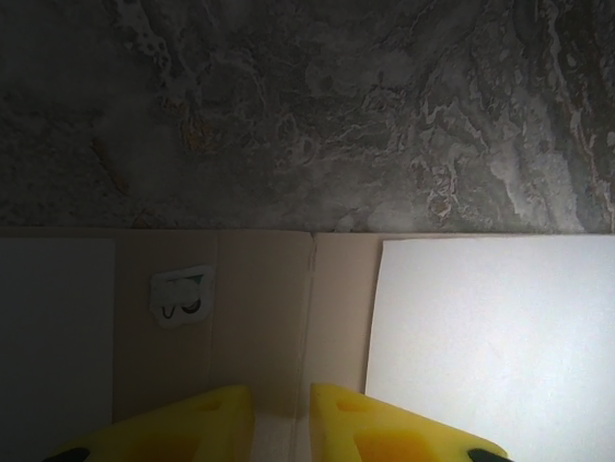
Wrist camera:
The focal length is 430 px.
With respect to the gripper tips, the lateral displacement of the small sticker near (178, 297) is 19 mm left.
